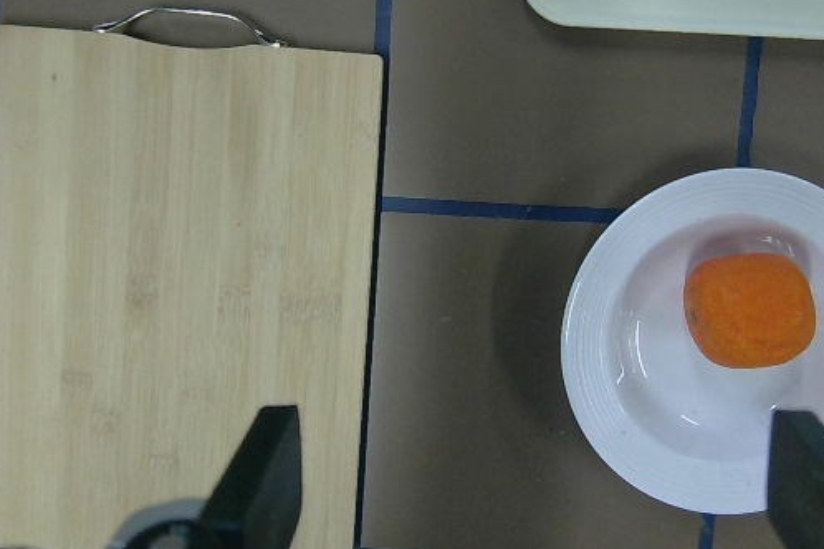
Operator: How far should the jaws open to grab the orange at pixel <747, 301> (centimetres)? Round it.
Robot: Best guess: 7 centimetres.
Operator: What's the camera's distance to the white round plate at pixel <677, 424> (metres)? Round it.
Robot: Maybe 0.51 metres.
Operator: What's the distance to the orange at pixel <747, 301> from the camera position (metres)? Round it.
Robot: 0.45 metres, roughly.
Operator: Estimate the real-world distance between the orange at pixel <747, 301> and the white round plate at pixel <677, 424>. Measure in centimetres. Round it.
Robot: The distance is about 11 centimetres.
